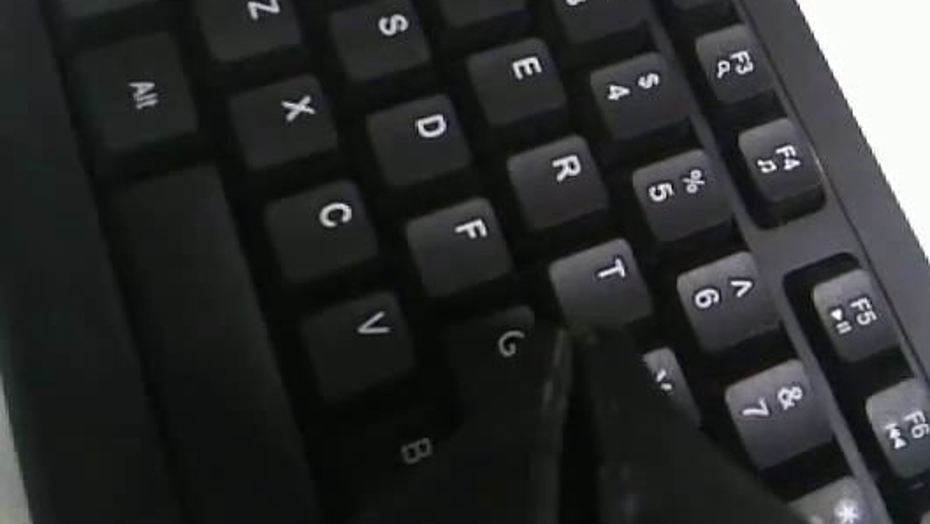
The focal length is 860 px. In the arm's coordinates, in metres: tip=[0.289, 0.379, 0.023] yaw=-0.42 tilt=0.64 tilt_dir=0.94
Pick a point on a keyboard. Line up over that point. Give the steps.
Keyboard: at (384, 87)
Where the gripper would land: (557, 432)
Gap right in the picture: about -0.030 m
Gap up in the picture: about 0.055 m
Picture right, in the arm's axes = (cos(yaw), sin(yaw)) = (cos(-0.42), sin(-0.42)) = (0.913, -0.408)
Picture up, in the arm's axes = (-sin(yaw), cos(yaw)) = (0.408, 0.913)
Move = gap right * picture right + gap up * picture up = -0.030 * (0.913, -0.408) + 0.055 * (0.408, 0.913) = (-0.005, 0.062) m
Goal = tip + move = (0.289, 0.379) + (-0.005, 0.062) = (0.284, 0.441) m
Distance to move = sqrt((-0.005)^2 + 0.062^2) = 0.062 m
Lined up before the move (within 0.02 m)? 0.062 >= 0.02, so no
